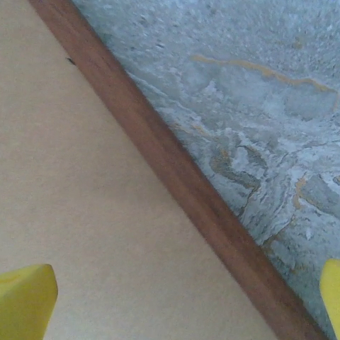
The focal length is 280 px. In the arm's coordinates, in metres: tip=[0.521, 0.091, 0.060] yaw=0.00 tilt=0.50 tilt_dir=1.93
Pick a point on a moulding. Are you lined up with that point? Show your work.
Moulding: pixel (170, 159)
Where the gripper would land: (203, 246)
Gap right in the picture ≈ -0.012 m
Gap up in the picture ≈ 0.041 m
Picture right, in the arm's axes = (cos(yaw), sin(yaw)) = (cos(0.00), sin(0.00)) = (1.000, 0.000)
Picture up, in the arm's axes = (-sin(yaw), cos(yaw)) = (0.000, 1.000)
Move = gap right × picture right + gap up × picture up = -0.012 × (1.000, 0.000) + 0.041 × (0.000, 1.000) = (-0.012, 0.041) m
Goal = tip + move = (0.521, 0.091) + (-0.012, 0.041) = (0.509, 0.132) m
Distance to move = √((-0.012)² + 0.041²) = 0.043 m
Lined up (within 0.02 m)? 0.043 ≥ 0.02, so no
